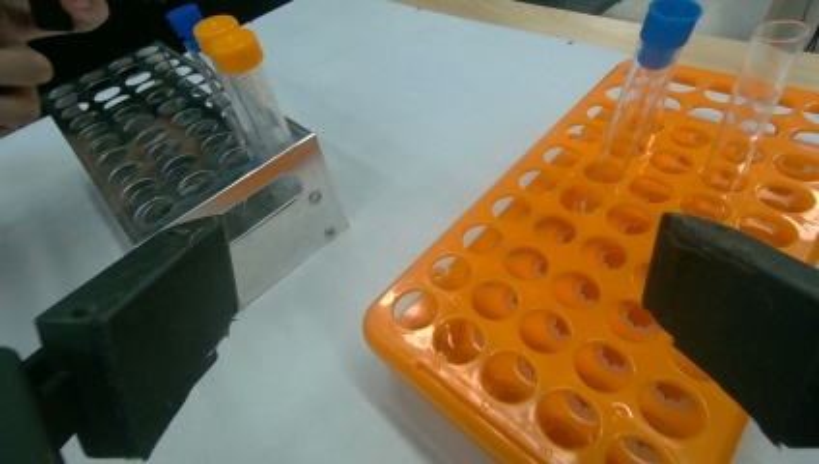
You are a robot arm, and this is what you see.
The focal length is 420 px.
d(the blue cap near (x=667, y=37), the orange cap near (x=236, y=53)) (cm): 16.6
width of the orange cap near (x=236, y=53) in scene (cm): 2.1
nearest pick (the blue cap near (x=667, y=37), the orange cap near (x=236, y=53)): blue cap
